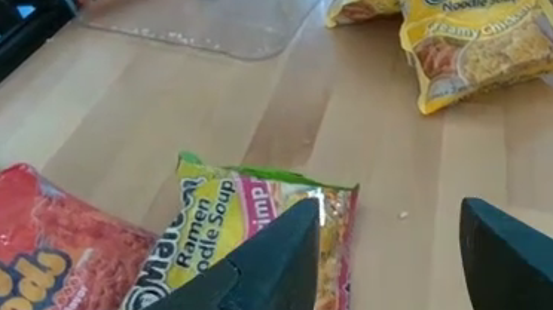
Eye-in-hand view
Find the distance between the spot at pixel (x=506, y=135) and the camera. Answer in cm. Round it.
34 cm.
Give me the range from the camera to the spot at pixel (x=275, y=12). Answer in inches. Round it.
Its depth is about 17 in.
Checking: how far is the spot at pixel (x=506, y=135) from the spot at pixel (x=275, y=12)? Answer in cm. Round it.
About 23 cm.
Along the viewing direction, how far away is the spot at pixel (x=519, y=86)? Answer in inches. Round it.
I'd say 15 in.
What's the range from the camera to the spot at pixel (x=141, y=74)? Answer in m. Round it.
Looks like 0.44 m.
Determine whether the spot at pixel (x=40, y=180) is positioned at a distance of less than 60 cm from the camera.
Yep
